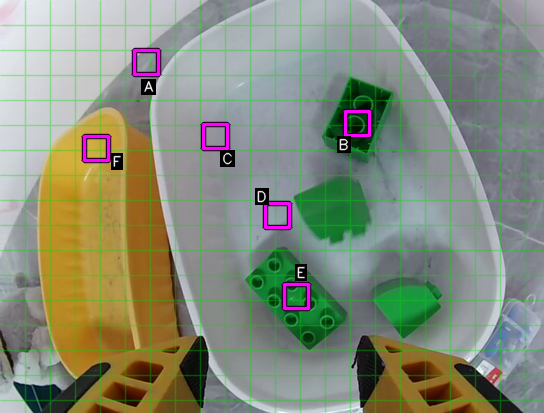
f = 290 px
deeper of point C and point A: point A
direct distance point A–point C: 16.3 centimeters
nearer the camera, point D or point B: point B
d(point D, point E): 5.9 centimeters
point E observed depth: 17.1 centimeters
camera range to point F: 24.3 centimeters
